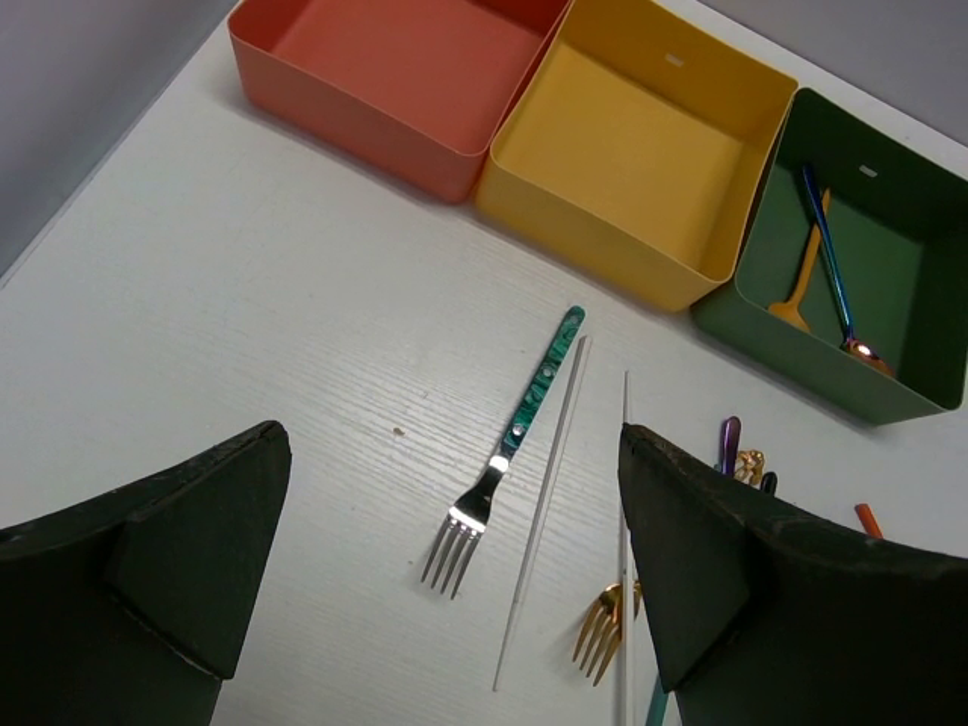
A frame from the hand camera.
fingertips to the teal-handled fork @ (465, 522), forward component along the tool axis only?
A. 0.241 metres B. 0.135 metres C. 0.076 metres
C.
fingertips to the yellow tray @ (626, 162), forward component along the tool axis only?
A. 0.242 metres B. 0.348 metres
B.
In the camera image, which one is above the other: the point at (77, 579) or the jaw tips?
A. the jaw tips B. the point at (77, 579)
A.
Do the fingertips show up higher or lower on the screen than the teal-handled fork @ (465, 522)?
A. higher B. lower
A.
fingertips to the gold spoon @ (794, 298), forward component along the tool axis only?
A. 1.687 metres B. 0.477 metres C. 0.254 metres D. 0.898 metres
C.
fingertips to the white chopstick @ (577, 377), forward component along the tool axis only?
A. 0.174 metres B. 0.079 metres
A.
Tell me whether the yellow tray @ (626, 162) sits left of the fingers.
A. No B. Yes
A.
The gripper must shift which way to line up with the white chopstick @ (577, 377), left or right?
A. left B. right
B.
